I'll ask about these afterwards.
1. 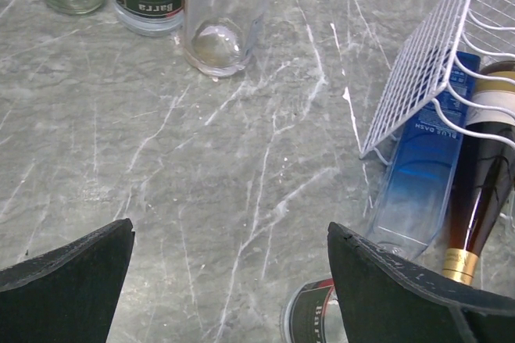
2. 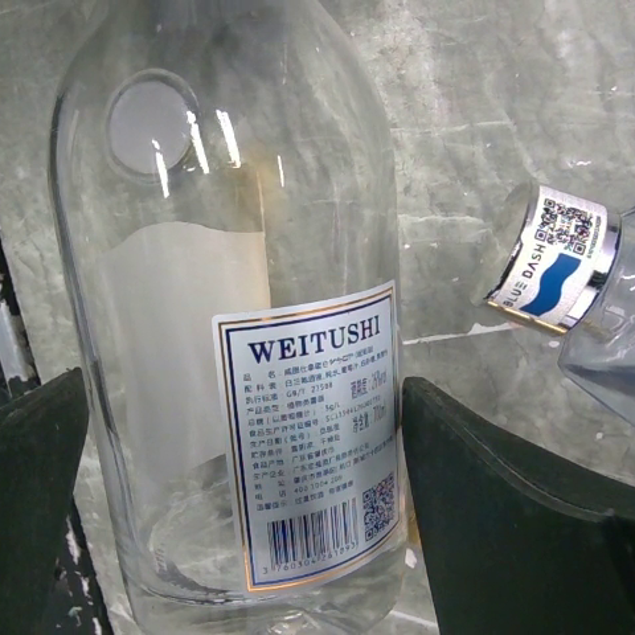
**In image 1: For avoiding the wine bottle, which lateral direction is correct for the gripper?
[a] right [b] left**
[b] left

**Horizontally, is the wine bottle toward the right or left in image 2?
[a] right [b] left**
[b] left

